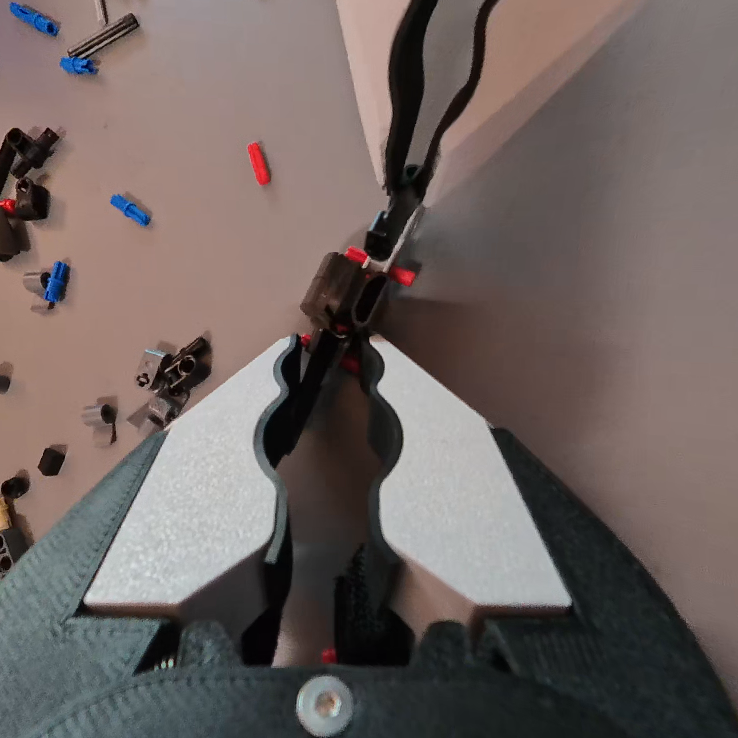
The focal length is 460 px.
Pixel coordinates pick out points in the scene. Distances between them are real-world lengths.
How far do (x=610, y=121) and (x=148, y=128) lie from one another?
166 mm

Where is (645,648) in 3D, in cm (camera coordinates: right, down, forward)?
(3.4, 3.5, 6.0)

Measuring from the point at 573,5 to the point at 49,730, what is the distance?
12.7 centimetres

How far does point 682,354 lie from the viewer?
0.146m

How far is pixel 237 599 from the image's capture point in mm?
66

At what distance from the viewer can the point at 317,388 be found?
0.139 metres

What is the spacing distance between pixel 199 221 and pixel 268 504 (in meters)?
0.131

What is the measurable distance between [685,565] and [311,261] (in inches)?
5.75

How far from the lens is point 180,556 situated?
6.6cm

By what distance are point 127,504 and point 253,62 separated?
0.571 ft

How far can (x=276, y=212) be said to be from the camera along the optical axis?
167mm

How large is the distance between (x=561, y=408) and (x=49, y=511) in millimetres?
180

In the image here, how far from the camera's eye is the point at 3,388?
0.164 meters

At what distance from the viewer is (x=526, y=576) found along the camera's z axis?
6.8 cm

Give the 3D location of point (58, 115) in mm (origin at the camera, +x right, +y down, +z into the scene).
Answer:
(-130, -104, 183)

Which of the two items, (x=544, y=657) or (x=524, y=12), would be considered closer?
(x=544, y=657)

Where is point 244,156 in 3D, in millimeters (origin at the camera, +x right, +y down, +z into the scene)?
(-48, -79, 172)

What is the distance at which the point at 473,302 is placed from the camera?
155mm

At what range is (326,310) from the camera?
12.5 centimetres
